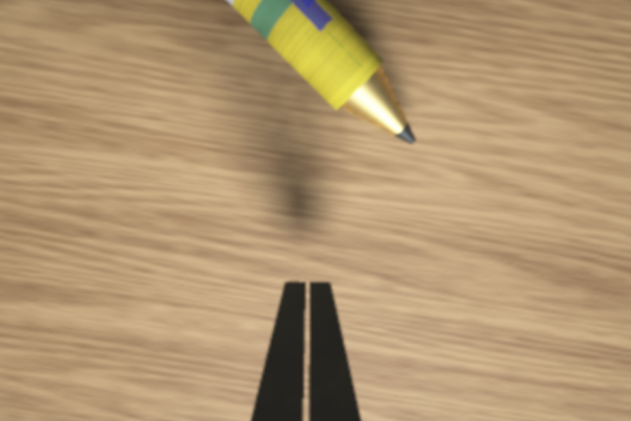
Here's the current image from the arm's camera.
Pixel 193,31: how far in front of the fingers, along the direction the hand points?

1.8 cm

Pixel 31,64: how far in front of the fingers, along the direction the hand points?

1.7 cm

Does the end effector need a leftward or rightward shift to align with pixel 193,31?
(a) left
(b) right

(a)

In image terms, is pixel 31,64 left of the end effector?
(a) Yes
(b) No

(a)

